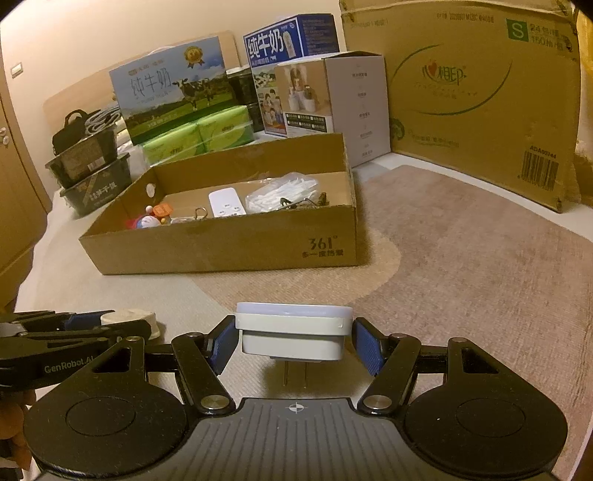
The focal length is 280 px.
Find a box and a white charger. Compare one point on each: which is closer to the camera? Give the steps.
Box: at (484, 79), depth ≈ 24.3 cm
White charger: at (278, 331), depth ≈ 12.1 cm
Depths: 12.1 < 24.3
Closer to the camera: white charger
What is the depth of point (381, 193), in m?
0.344
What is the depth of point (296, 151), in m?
0.389
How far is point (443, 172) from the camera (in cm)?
36.5
